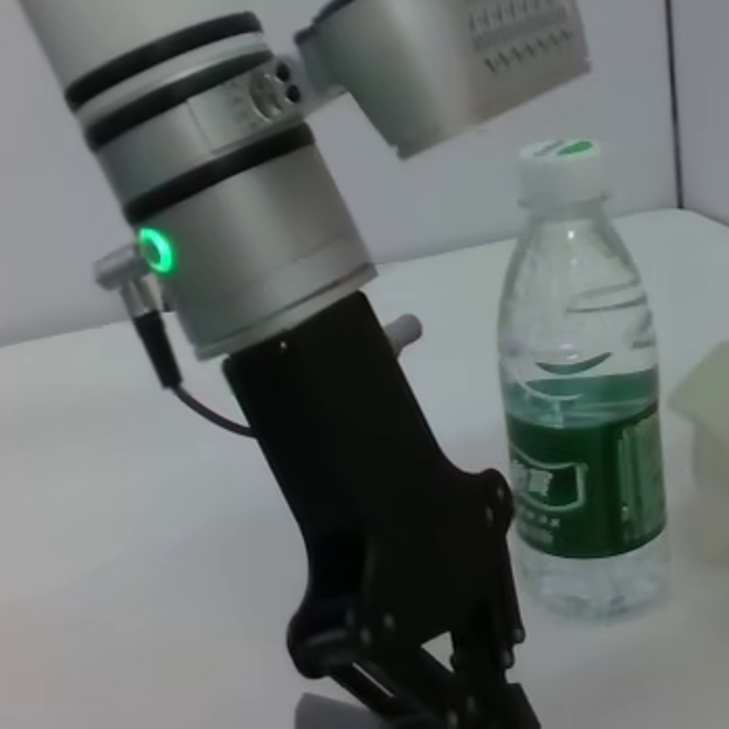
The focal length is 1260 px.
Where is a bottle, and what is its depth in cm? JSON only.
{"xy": [575, 321], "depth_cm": 44.7}
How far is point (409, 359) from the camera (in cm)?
74.9
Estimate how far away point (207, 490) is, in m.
0.614
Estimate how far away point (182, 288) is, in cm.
32.9
